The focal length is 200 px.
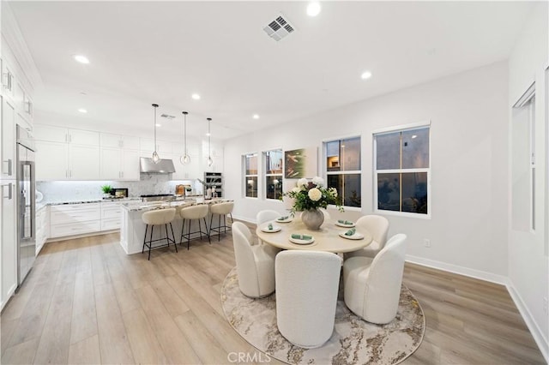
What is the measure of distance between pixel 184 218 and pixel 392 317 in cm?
387

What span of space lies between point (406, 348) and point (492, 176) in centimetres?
251

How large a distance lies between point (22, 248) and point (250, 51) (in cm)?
372

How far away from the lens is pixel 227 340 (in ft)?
5.65

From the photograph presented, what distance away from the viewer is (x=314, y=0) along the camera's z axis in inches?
68.1

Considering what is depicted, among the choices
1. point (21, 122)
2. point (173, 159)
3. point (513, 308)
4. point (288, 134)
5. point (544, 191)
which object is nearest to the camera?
point (544, 191)

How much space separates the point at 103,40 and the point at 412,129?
4.36m

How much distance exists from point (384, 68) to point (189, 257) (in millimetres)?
4228

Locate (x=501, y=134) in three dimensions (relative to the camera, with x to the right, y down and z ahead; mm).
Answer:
(2904, -620, 2594)

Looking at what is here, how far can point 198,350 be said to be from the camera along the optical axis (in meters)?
1.63

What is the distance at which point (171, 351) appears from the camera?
161 cm

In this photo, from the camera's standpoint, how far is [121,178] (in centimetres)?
549

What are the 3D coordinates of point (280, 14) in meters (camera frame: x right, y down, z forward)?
(0.05, -1.57, 1.90)

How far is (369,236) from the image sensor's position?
7.36 ft

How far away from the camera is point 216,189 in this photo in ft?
23.8

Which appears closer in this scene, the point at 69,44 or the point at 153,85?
the point at 69,44

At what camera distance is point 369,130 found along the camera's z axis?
374 centimetres

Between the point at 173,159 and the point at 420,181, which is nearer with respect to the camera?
the point at 420,181

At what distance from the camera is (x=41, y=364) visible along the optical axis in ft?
4.91

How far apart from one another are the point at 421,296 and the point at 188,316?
258 cm

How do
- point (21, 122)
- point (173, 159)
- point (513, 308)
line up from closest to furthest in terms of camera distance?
point (513, 308)
point (21, 122)
point (173, 159)

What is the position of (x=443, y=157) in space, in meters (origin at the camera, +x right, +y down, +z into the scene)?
(2.51, -0.37, 3.00)
